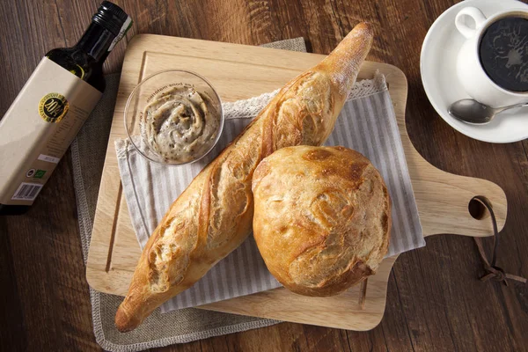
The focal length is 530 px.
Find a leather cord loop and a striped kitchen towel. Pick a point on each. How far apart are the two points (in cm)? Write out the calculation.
Leather cord loop: pixel (493, 266), depth ~ 60.4 cm
Striped kitchen towel: pixel (247, 261), depth ~ 57.6 cm
Difference across the image ~ 27.7 cm
Depth difference = 60.4 - 57.6 = 2.8 cm
Straight-line distance = sqrt(difference across the image**2 + depth difference**2) = sqrt(27.7**2 + 2.8**2) = 27.8 cm
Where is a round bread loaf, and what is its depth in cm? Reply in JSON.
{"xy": [320, 217], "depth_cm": 46.4}
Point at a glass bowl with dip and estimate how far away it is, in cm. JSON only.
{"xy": [173, 117], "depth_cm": 52.5}
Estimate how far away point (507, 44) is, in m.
0.538
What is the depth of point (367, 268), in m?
0.477
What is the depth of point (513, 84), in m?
0.534
